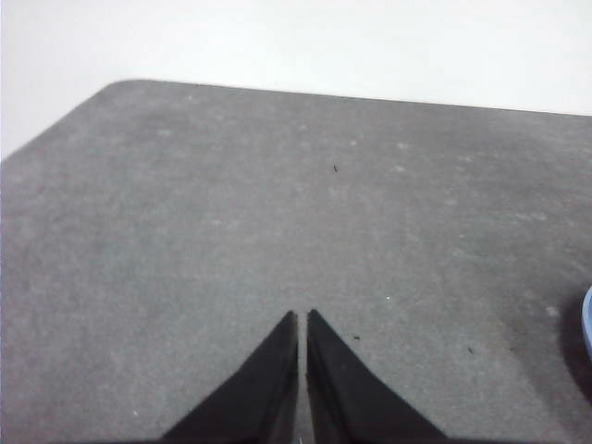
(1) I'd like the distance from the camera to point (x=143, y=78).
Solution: Somewhere near 68.0 cm.
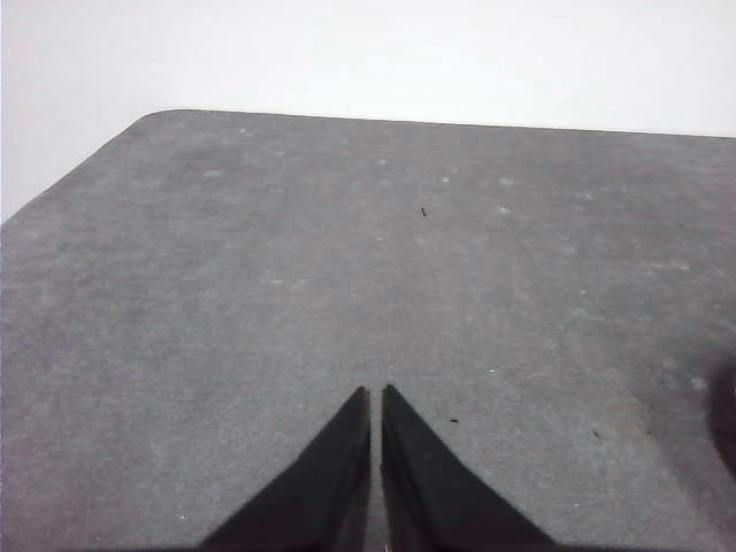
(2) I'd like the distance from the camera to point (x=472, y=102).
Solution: Somewhere near 69.4 cm.
